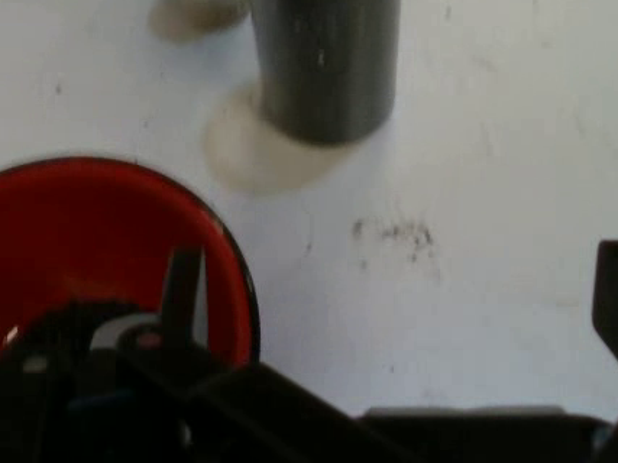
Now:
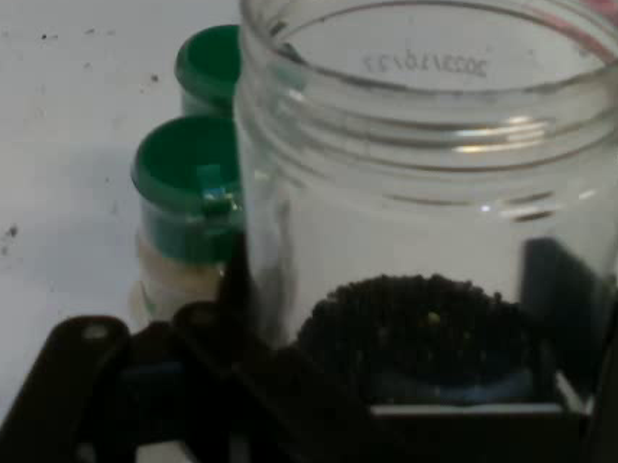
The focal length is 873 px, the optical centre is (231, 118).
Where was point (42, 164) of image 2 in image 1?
out of view
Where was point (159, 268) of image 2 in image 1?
out of view
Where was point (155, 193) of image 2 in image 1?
out of view
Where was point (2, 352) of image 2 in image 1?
out of view
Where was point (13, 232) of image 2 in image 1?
out of view
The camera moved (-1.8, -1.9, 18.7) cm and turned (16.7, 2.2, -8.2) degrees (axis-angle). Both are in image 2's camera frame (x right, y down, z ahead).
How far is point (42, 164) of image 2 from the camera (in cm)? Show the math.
In image 1: out of view, so can't triangulate
Estimated depth ≈ 37.6 cm
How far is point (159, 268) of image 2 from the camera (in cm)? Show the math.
In image 1: out of view, so can't triangulate
Estimated depth ≈ 23.1 cm
